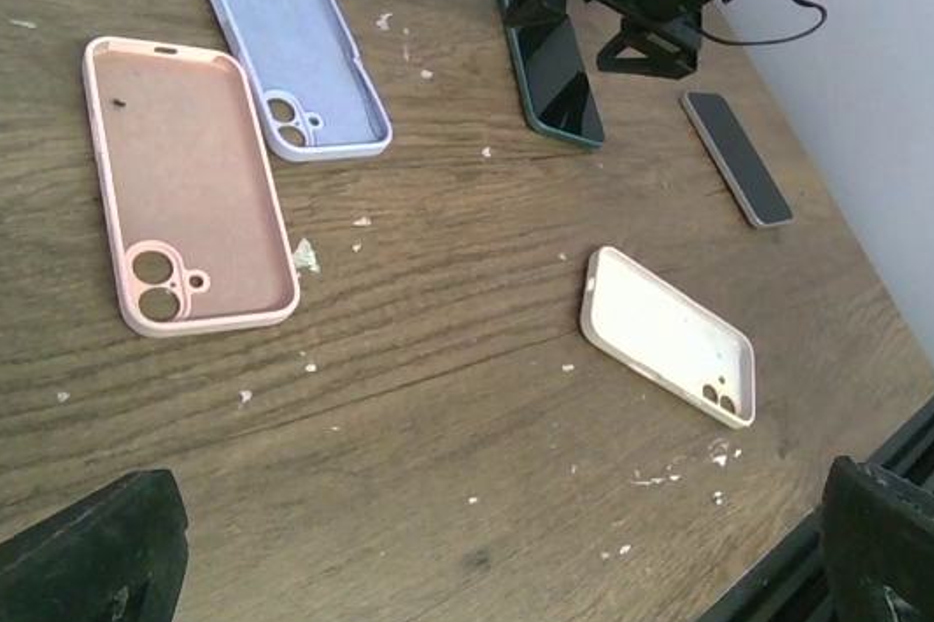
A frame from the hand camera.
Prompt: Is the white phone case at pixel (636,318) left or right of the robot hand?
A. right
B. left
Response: A

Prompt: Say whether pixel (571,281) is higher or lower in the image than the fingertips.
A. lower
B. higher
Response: B

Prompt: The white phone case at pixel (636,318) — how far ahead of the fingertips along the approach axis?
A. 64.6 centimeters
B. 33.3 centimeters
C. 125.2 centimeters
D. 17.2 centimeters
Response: B

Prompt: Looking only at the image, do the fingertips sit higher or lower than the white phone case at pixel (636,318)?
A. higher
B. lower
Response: B

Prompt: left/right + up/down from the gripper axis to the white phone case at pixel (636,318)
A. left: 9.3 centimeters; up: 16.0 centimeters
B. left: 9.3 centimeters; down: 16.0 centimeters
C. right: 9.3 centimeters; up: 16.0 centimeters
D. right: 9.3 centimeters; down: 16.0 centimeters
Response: D

